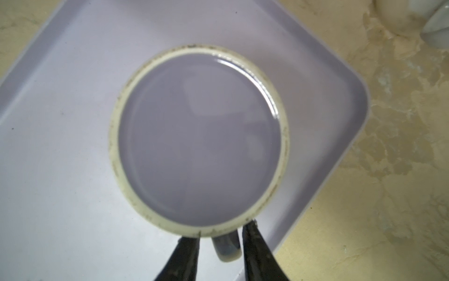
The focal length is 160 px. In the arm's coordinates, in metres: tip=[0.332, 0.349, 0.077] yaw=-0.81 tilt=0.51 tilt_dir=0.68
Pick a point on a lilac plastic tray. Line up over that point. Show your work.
Lilac plastic tray: at (61, 85)
Where the gripper would land: (217, 196)
Gap right in the image ≈ -0.142 m
Gap up in the image ≈ 0.098 m
Image right, in the arm's axes = (cos(yaw), sin(yaw)) = (cos(-0.81), sin(-0.81)) = (0.689, -0.724)
Image up, in the arm's axes = (-sin(yaw), cos(yaw)) = (0.724, 0.689)
Move = gap right × image right + gap up × image up = -0.142 × (0.689, -0.724) + 0.098 × (0.724, 0.689) = (-0.027, 0.170) m
Target = tip + move = (0.332, 0.349) + (-0.027, 0.170) = (0.305, 0.519) m
Length of the move = √((-0.027)² + 0.170²) = 0.172 m
Lined up before the move (within 0.02 m)? 0.172 ≥ 0.02, so no
